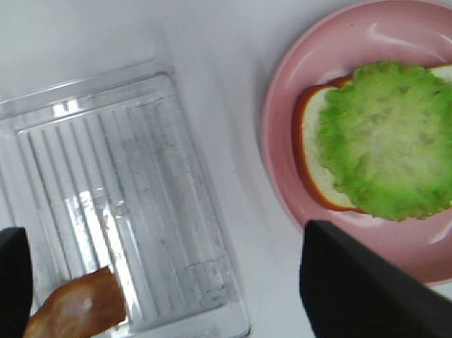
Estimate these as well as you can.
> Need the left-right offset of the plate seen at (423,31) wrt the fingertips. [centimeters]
I'd say 20.2 cm right.
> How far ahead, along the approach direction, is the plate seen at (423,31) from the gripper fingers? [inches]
Approximately 10.3 in.
